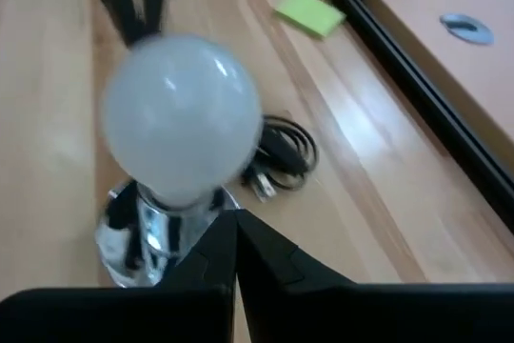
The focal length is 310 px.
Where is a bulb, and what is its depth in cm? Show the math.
Position in the image: (183, 114)
Edge pixels: (130, 175), (232, 57)
Size in pixels = √((232 − 130)² + (175 − 57)²) = 156 px
True size ≈ 6.2 cm
Distance from the camera = focal length × true size / size in pixels = 310 × 6.2 / 156 = 12.3 cm
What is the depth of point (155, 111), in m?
0.11
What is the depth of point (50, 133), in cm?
25.3
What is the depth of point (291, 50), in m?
0.36
